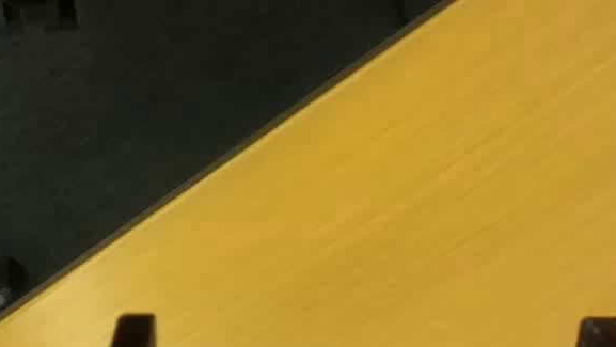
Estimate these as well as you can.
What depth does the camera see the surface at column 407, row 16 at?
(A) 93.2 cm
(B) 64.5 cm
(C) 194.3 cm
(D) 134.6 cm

D

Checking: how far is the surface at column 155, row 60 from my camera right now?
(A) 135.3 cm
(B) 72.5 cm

A

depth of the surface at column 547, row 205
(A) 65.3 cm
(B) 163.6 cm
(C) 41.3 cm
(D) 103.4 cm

C

